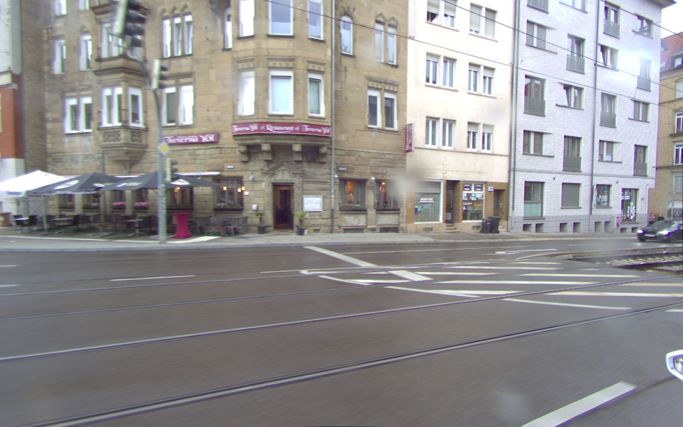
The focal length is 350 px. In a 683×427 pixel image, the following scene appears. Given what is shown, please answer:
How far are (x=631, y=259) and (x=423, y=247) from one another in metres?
6.69

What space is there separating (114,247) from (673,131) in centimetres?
5617

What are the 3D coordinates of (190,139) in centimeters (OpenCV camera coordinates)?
(-804, -388, 1838)

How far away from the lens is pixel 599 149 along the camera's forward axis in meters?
28.3

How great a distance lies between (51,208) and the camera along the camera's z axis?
71.3ft

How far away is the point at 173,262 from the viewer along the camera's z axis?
8953 mm

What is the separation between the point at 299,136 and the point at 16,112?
802 inches

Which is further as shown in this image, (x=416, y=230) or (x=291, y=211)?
(x=416, y=230)

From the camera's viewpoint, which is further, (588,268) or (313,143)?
(313,143)

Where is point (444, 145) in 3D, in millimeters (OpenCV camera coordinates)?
(6181, -4198, 21562)

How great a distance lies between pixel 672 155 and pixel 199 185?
53.2m

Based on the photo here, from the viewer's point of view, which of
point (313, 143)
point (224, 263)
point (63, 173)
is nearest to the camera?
point (224, 263)

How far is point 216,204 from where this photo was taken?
18.2 metres

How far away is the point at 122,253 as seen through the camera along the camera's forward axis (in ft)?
33.4

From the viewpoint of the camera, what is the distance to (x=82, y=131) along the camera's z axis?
20.7m

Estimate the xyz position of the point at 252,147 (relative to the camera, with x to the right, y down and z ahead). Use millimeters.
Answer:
(-4579, -3248, 17396)

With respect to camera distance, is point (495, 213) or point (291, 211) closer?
point (291, 211)

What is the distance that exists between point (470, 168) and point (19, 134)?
29.4 metres

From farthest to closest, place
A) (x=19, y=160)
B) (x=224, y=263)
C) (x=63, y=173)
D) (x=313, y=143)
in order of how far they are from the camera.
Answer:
(x=19, y=160)
(x=63, y=173)
(x=313, y=143)
(x=224, y=263)

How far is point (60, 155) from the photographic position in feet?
70.2

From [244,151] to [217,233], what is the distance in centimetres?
415

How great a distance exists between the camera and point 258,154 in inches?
680

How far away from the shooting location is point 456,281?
7314 millimetres
